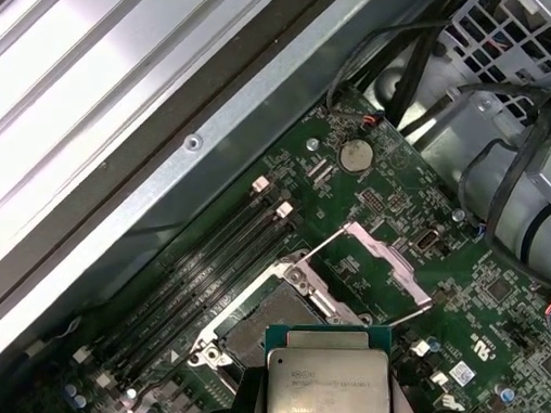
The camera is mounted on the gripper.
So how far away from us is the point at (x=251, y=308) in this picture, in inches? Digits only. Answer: 10.6
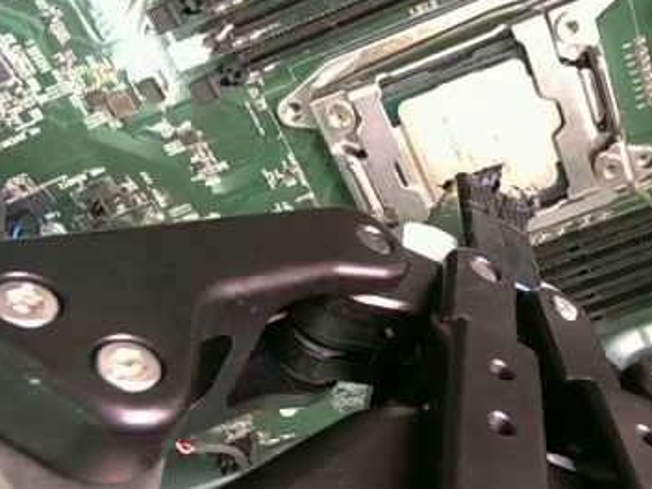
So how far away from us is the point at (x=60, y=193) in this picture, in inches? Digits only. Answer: 9.3
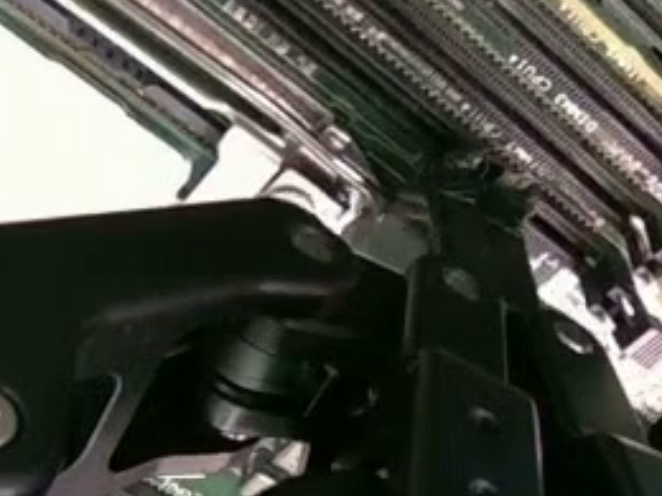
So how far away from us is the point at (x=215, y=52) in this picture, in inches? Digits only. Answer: 5.7
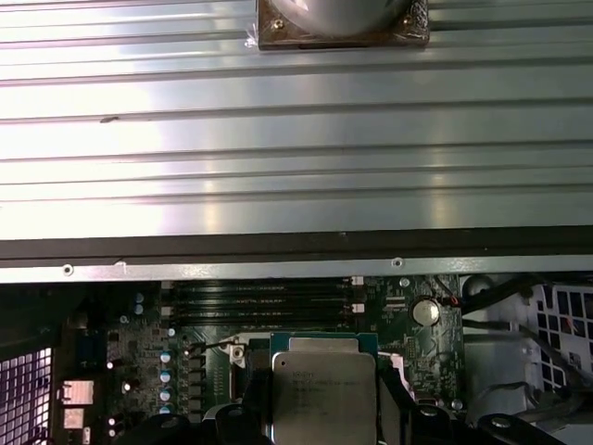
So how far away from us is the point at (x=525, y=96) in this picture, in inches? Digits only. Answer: 12.8
